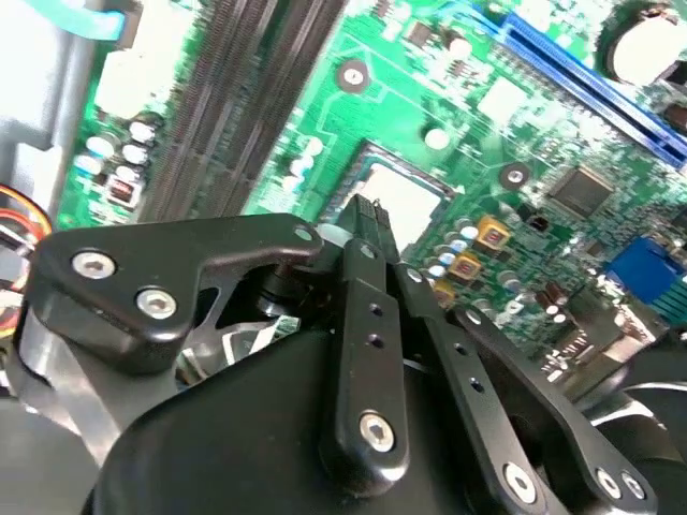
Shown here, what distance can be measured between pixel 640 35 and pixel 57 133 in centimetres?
21.5

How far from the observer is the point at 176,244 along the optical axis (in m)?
0.085

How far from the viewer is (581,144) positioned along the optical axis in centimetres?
16.3

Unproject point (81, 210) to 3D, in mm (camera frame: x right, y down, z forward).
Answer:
(-110, -19, 177)

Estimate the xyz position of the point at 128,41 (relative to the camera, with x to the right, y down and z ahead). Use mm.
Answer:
(-66, -66, 130)

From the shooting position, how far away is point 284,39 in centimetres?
13.8

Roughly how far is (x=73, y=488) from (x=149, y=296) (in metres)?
0.208

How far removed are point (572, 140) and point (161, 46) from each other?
0.152 meters

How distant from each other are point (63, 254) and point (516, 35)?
0.139 m

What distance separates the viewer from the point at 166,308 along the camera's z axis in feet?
0.229

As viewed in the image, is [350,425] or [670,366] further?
[670,366]

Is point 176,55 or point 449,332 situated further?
point 176,55

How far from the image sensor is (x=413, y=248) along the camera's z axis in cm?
18.5

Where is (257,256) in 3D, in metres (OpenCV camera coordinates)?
(-0.019, 0.000, 0.097)

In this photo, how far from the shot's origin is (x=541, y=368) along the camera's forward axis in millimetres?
221

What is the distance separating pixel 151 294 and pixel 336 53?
0.110 metres

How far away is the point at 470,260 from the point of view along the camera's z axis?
18.3cm

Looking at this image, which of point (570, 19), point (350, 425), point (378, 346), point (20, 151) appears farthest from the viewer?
point (20, 151)

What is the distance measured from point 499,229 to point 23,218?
0.188 m

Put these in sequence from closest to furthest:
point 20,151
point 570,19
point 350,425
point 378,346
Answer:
point 350,425, point 378,346, point 570,19, point 20,151

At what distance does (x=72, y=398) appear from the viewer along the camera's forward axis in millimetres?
66

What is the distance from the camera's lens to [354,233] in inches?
5.68

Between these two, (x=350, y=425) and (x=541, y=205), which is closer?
(x=350, y=425)
